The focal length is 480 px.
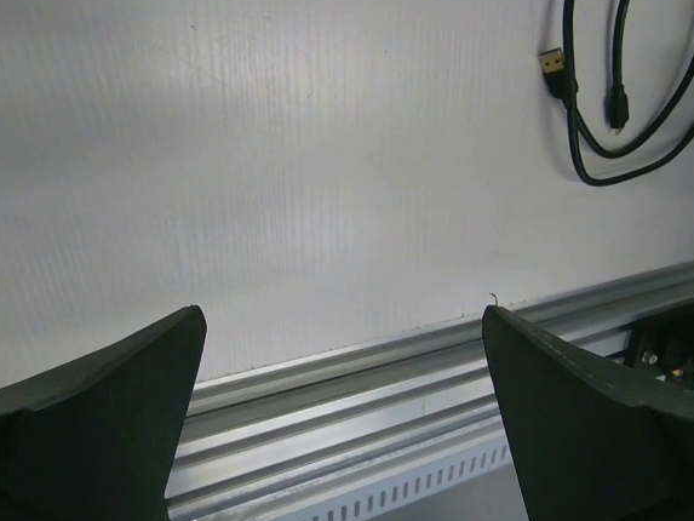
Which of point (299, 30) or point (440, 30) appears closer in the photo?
point (299, 30)

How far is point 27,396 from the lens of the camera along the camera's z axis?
0.077 metres

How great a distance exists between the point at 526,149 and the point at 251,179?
0.180 m

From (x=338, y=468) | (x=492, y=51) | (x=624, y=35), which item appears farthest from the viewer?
(x=338, y=468)

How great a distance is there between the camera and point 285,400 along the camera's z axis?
30.8 cm

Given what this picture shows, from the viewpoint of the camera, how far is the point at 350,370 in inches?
12.60

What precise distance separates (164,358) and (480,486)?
40.9 centimetres

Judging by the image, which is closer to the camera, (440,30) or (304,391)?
(440,30)

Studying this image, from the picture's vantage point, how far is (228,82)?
22.4 cm

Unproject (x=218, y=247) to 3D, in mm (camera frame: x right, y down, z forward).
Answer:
(-70, -6, 251)

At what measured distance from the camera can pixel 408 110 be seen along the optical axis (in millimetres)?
266

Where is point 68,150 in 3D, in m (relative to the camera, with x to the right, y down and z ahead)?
(-0.126, -0.049, 0.208)

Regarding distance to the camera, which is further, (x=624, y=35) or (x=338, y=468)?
(x=338, y=468)

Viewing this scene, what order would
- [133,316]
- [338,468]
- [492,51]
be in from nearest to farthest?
[133,316] < [492,51] < [338,468]

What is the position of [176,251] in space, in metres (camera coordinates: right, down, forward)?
(-0.090, -0.004, 0.243)

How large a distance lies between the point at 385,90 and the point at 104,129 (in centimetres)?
14.2

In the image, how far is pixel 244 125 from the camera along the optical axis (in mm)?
233

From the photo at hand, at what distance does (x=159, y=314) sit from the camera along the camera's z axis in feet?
0.825

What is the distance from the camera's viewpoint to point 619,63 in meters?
0.304

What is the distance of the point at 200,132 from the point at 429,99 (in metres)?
0.128

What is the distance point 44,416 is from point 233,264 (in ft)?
0.622

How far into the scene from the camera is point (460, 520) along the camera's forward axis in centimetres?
44.8

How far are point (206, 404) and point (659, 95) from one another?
373 mm
